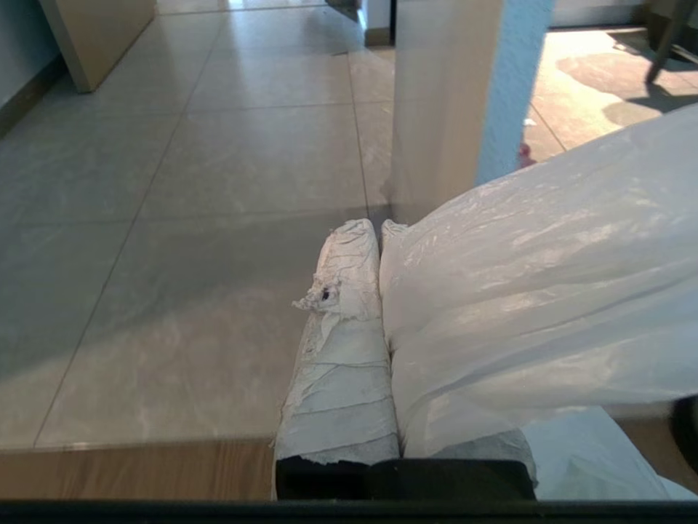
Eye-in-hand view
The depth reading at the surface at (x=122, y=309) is 3.3 feet.
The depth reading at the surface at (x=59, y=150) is 5.0 feet.
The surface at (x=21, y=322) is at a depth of 3.2 feet.
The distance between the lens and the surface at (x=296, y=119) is 5.3 feet.
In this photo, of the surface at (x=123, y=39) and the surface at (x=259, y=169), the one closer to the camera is the surface at (x=259, y=169).
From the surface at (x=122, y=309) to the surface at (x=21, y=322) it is 0.7 feet.
